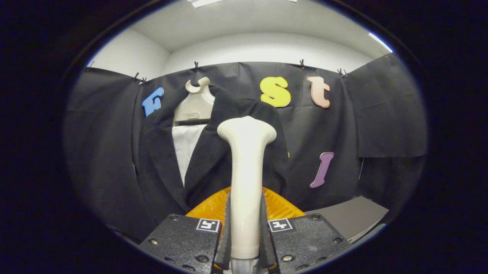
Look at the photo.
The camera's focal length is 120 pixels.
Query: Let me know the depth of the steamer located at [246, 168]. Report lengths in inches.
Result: about 4.8in
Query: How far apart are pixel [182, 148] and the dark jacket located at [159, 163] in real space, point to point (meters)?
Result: about 0.072m
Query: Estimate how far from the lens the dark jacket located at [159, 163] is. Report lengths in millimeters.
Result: about 225mm
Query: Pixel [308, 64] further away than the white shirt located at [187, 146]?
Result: yes
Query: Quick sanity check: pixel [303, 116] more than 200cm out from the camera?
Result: no
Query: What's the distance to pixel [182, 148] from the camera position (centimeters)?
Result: about 24.5cm
